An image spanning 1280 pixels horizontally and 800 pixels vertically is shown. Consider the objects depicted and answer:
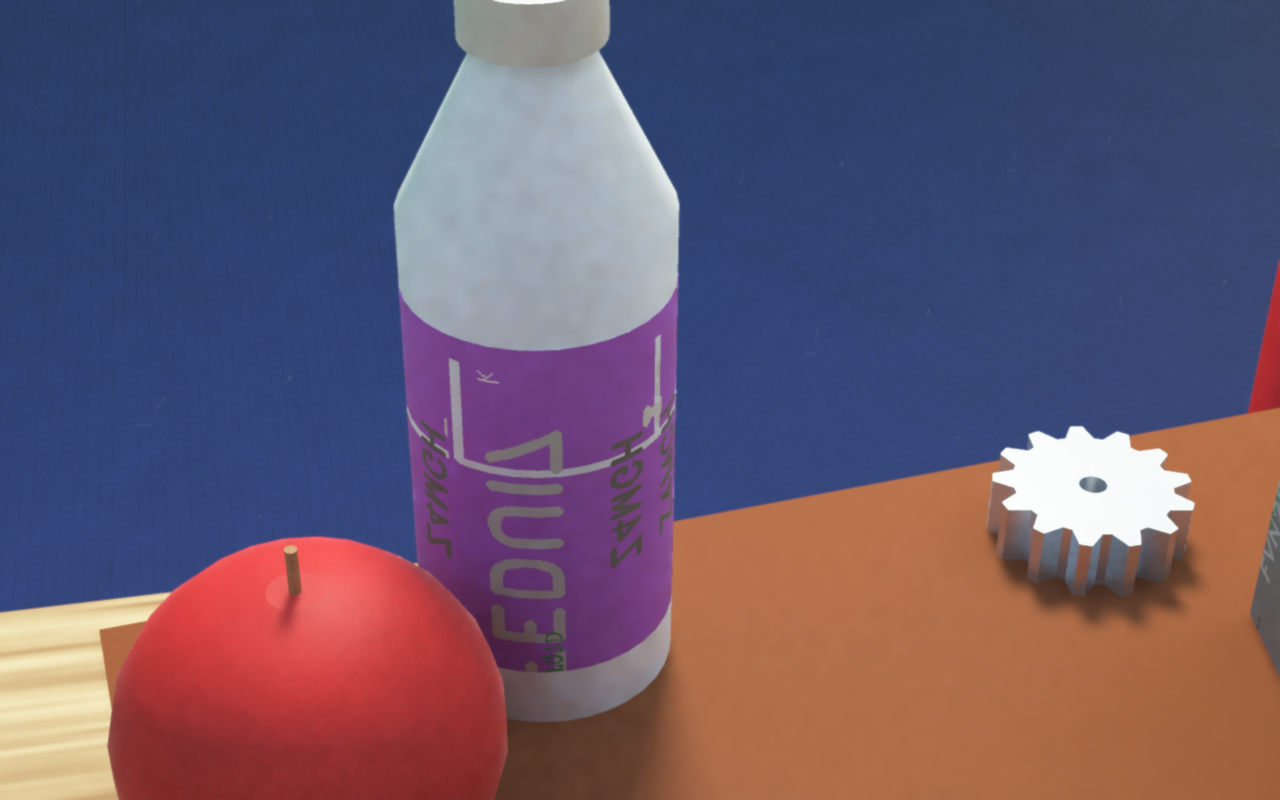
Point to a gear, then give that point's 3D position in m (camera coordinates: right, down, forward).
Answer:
[1090,511], at (0.110, 0.027, 0.520)

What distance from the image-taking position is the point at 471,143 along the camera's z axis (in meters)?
0.413

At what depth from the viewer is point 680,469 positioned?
6.020ft

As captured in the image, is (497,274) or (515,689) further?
(515,689)

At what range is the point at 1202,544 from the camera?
53.5 centimetres

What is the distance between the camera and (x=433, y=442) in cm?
44.8

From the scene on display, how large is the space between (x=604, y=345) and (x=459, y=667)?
2.78 inches

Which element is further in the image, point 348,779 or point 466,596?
point 466,596

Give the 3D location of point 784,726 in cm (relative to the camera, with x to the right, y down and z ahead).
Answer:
(3.3, 7.4, 48.0)

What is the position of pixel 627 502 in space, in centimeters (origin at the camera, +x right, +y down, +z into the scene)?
(-0.3, 2.2, 45.4)

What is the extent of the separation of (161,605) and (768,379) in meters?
1.545

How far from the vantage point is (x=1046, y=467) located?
535mm

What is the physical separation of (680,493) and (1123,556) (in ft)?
4.258

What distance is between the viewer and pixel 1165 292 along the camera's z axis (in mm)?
2077

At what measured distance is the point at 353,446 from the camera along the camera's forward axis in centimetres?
186.0

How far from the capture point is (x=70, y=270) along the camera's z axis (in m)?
2.099

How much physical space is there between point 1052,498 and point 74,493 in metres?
1.404
